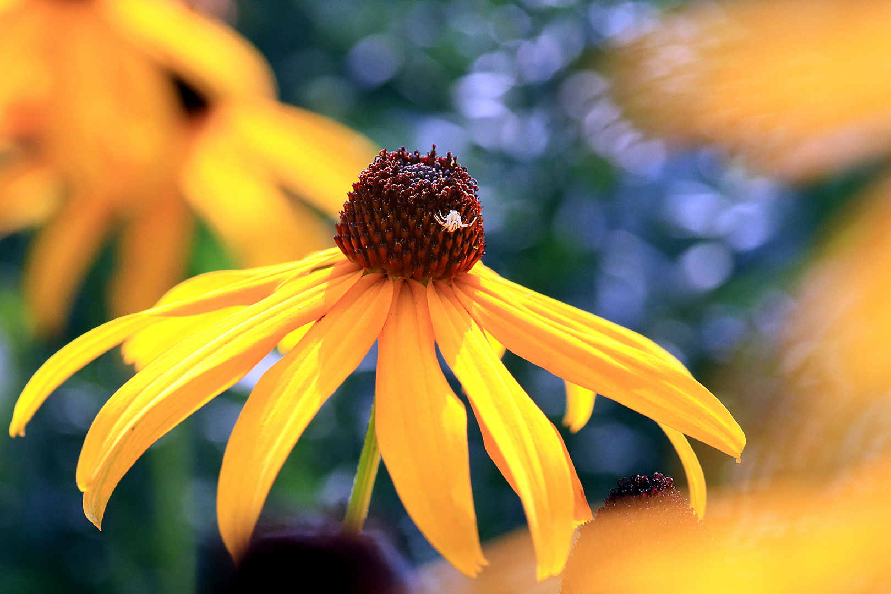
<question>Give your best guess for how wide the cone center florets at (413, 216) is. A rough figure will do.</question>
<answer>2 centimetres</answer>
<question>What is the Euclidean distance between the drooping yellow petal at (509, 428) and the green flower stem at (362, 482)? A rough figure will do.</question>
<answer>2 centimetres</answer>
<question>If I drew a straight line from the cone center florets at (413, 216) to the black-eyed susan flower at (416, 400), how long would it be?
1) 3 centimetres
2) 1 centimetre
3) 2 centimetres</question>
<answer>1) 3 centimetres</answer>
